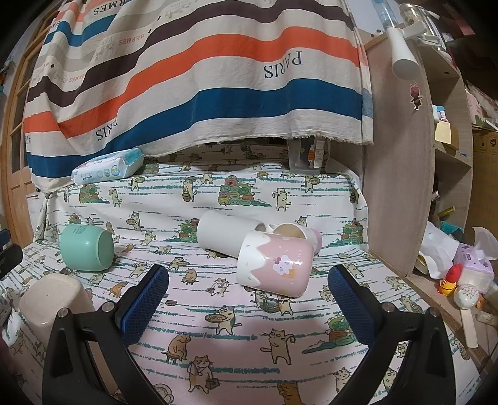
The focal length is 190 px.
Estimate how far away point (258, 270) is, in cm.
23.1
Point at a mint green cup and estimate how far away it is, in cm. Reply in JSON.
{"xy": [87, 246], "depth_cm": 23.3}
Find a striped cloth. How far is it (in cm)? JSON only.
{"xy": [163, 78], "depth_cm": 34.3}
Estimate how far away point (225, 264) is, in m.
0.34
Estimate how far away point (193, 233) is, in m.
0.43
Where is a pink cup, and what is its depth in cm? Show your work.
Location: (272, 263)
Endpoints: (238, 256), (310, 270)
Apparent size = sqrt((310 - 238)**2 + (270 - 256)**2) = 73 px
Real size ~ 9.2 cm
Distance from the camera = focal length * real size / apparent size = 190 * 9.2 / 73 = 23.9 cm
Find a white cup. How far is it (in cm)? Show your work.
Location: (220, 232)
Endpoints: (225, 254), (234, 216)
Apparent size = sqrt((234 - 225)**2 + (254 - 216)**2) = 39 px
Real size ~ 7.2 cm
Distance from the camera = focal length * real size / apparent size = 190 * 7.2 / 39 = 35.1 cm
